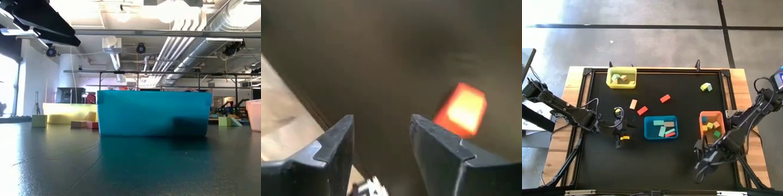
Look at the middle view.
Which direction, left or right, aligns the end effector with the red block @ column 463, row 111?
Right
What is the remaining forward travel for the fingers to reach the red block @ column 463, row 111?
3.5 in
